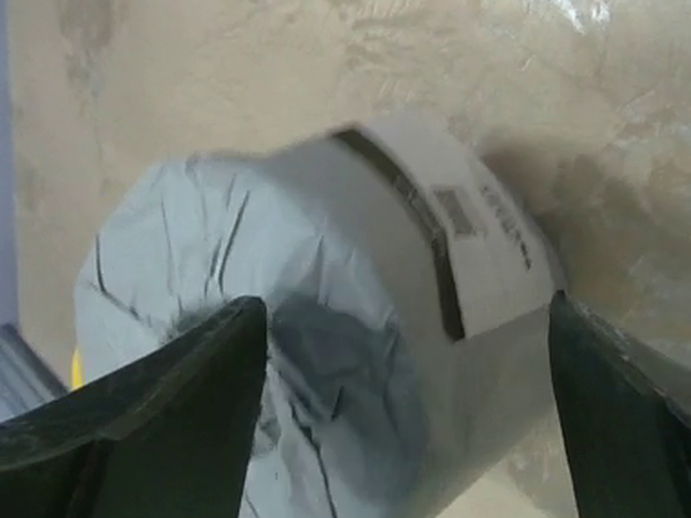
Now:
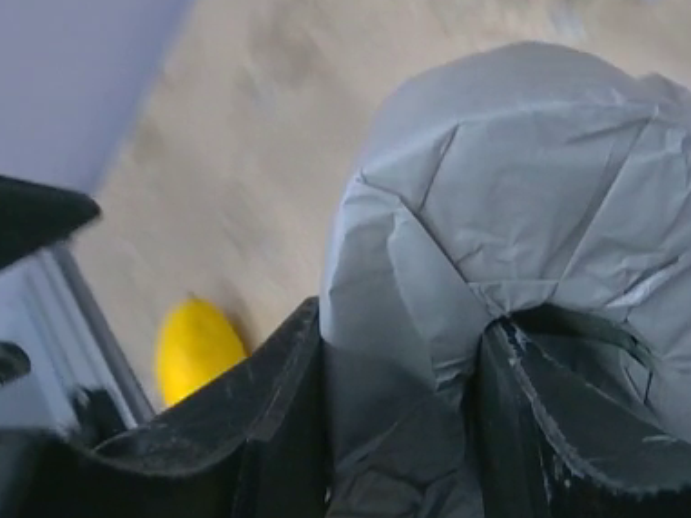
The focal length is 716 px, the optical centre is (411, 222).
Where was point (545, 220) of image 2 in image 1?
moved
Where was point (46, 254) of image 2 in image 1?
[4, 346]
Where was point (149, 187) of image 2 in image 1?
[47, 229]
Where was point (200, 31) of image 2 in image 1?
[23, 41]
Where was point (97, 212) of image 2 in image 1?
moved
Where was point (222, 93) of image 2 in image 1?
[60, 92]
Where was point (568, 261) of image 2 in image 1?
moved
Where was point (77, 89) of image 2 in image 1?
out of view
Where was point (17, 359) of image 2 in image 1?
moved
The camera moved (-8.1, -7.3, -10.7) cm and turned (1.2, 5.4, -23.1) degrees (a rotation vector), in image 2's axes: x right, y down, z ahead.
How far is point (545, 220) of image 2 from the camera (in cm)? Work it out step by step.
Match in image 1: it moved, so can't triangulate
Depth by eye ≈ 11.5 cm
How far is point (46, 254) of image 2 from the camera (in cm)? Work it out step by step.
Match in image 1: (4, 346)
Lens distortion: small
With the camera's turn undone = (4, 346) rotated by (-1.2, -5.4, 23.1) degrees = (-110, 174)
Parallax in x = -110 − 46 = -156 px
Pixels from centre = -110 − 411 = -521 px
Depth = (focal length × move right − pixels from centre × move ahead) ÷ parallax = (716 × (-8.1) − (-521) × (-10.7)) ÷ (-156) = (-5799.6 − 5574.7) ÷ (-156) = -11374.3 ÷ (-156) = 72.9 cm
